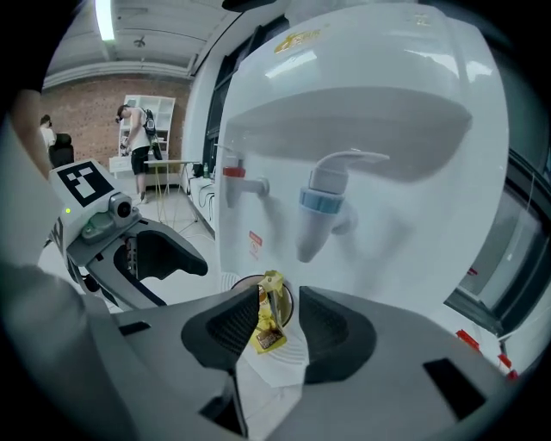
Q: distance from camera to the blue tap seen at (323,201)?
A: 0.065 metres from the camera.
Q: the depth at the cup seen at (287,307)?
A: It's roughly 0.149 metres from the lens.
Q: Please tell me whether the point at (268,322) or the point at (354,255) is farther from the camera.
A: The more distant is the point at (268,322).
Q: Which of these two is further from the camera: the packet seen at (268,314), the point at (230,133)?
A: The point at (230,133) lies farther out.
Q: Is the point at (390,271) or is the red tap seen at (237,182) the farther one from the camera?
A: The red tap seen at (237,182), I'd say.
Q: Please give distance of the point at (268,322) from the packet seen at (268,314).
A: It's about 0.008 metres.
